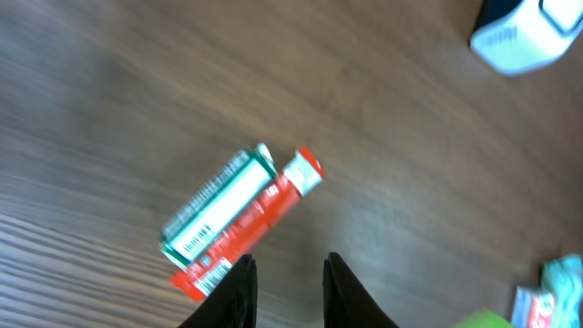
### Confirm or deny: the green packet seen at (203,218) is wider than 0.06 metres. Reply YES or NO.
NO.

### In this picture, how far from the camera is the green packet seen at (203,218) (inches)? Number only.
8.1

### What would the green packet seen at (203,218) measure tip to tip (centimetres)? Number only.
10.0

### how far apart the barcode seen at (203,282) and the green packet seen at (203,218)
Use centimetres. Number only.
6.6

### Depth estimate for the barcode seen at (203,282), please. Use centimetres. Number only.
23.5

